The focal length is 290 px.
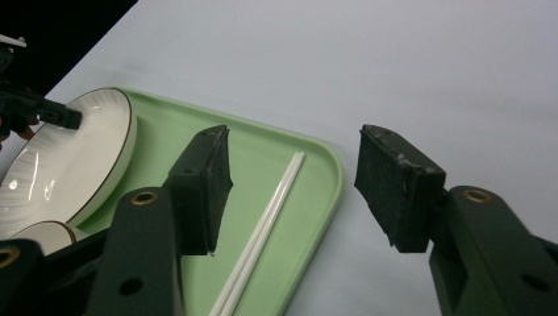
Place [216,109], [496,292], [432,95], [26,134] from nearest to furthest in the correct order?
1. [496,292]
2. [432,95]
3. [216,109]
4. [26,134]

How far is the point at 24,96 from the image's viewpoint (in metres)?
0.335

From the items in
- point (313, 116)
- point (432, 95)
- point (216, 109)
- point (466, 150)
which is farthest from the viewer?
point (216, 109)

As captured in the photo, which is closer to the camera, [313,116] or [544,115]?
[544,115]

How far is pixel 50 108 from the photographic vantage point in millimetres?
334

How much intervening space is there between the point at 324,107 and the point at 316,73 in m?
0.042

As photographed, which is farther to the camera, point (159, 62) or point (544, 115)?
point (159, 62)

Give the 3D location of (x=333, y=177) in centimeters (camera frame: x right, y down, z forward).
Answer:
(3.6, 1.3, 18.7)

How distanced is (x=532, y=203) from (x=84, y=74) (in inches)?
24.32

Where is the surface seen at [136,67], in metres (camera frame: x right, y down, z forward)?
(-0.214, -0.135, 0.428)

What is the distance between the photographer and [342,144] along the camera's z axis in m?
0.202

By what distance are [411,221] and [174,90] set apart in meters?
0.322

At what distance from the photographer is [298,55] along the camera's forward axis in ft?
0.904

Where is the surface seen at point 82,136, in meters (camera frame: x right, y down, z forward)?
(-0.241, -0.026, 0.349)

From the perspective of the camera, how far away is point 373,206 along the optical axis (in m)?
0.098

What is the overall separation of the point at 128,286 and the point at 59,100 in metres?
0.559

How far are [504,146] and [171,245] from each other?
6.97 inches

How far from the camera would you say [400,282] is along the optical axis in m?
0.145

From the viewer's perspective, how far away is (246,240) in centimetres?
19.1

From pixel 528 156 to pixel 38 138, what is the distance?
0.470 m

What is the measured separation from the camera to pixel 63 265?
6.4cm

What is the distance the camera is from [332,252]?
0.167 metres

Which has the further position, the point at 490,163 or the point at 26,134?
the point at 26,134
